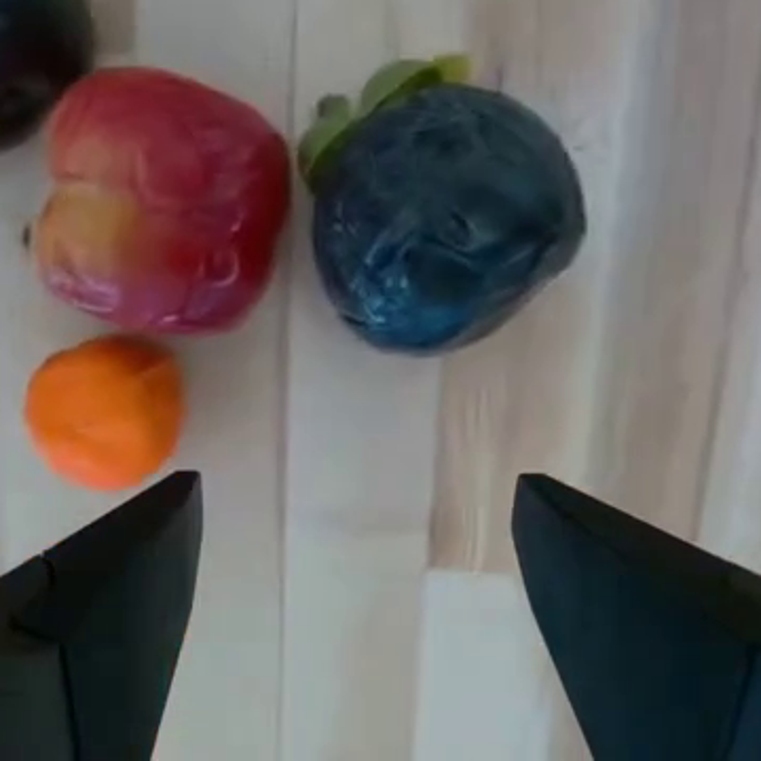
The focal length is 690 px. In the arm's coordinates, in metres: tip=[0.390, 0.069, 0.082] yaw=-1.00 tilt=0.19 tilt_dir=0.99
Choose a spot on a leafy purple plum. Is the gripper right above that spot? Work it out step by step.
Leafy purple plum: pixel (449, 189)
Going straight down, the gripper lands at: (359, 386)
Gap right in the image ≈ 0.016 m
Gap up in the image ≈ 0.051 m
Image right, in the arm's axes = (cos(yaw), sin(yaw)) = (cos(-1.00), sin(-1.00)) = (0.540, -0.841)
Image up, in the arm's axes = (-sin(yaw), cos(yaw)) = (0.841, 0.540)
Move = gap right * image right + gap up * image up = 0.016 * (0.540, -0.841) + 0.051 * (0.841, 0.540) = (0.052, 0.014) m
Goal = tip + move = (0.390, 0.069) + (0.052, 0.014) = (0.442, 0.083) m
Distance to move = sqrt(0.052^2 + 0.014^2) = 0.054 m
Lined up (within 0.02 m)? 0.054 >= 0.02, so no
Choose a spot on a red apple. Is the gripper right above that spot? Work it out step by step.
Red apple: pixel (159, 201)
Going straight down, the gripper lands at: (359, 386)
Gap right in the image ≈ -0.044 m
Gap up in the image ≈ 0.048 m
Image right, in the arm's axes = (cos(yaw), sin(yaw)) = (cos(-1.00), sin(-1.00)) = (0.540, -0.841)
Image up, in the arm's axes = (-sin(yaw), cos(yaw)) = (0.841, 0.540)
Move = gap right * image right + gap up * image up = -0.044 * (0.540, -0.841) + 0.048 * (0.841, 0.540) = (0.017, 0.063) m
Goal = tip + move = (0.390, 0.069) + (0.017, 0.063) = (0.407, 0.132) m
Distance to move = sqrt(0.017^2 + 0.063^2) = 0.065 m
Lined up (within 0.02 m)? 0.065 >= 0.02, so no
